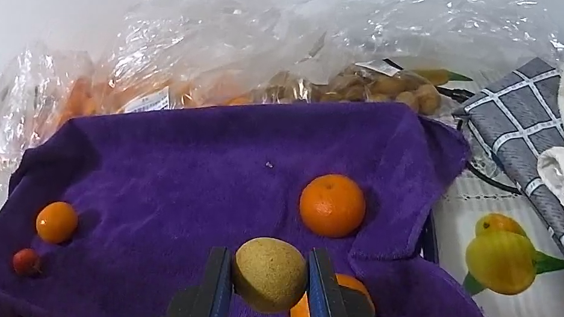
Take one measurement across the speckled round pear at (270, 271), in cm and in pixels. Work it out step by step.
Physical size ≈ 2.4 cm
Edge pixels: (270, 237), (270, 313)
Apparent size = 313 - 237 = 76 px
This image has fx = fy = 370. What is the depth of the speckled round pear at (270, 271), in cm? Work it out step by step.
Distance = focal length * physical size / apparent size = 370 * 2.4 / 76 = 11.7 cm
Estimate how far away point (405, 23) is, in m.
0.246
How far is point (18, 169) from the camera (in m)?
0.281
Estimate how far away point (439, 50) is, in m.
0.251
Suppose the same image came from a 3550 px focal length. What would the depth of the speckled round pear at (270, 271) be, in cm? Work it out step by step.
Distance = focal length * physical size / apparent size = 3550 * 2.4 / 76 = 112.1 cm
